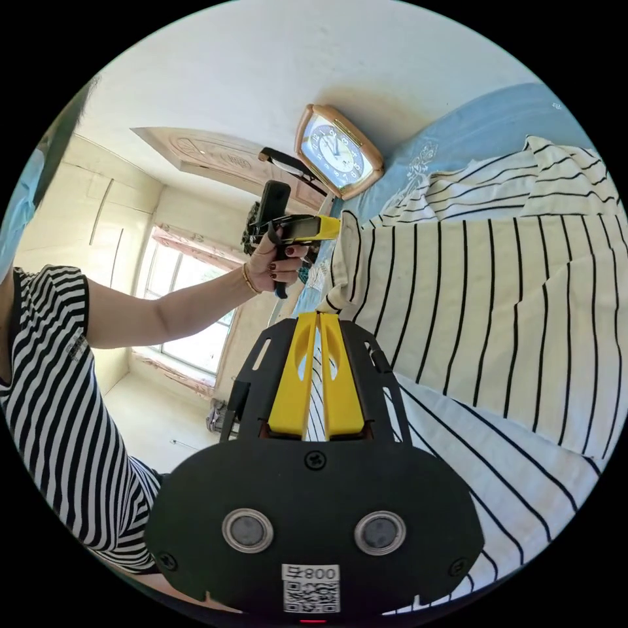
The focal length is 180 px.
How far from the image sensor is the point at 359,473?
4.1 centimetres

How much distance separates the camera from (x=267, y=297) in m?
2.915

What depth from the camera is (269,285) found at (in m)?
0.299

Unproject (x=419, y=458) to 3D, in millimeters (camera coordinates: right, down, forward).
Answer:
(34, 44, 42)

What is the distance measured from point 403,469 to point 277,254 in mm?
277

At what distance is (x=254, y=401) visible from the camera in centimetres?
6.6

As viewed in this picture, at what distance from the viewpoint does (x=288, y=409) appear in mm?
65

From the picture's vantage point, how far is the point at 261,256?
0.260 meters

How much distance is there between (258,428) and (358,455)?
0.117 ft

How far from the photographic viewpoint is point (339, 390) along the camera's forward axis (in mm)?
72

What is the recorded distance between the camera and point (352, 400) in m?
0.068

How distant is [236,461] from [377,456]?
0.043m

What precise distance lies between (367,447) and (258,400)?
4.4cm

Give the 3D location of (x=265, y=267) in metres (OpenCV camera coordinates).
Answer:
(-0.072, -0.084, 0.276)

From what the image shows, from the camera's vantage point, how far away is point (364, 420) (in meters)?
0.061

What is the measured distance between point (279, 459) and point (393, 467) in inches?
1.36

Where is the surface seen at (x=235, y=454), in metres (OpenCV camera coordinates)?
(-0.023, 0.041, 0.044)
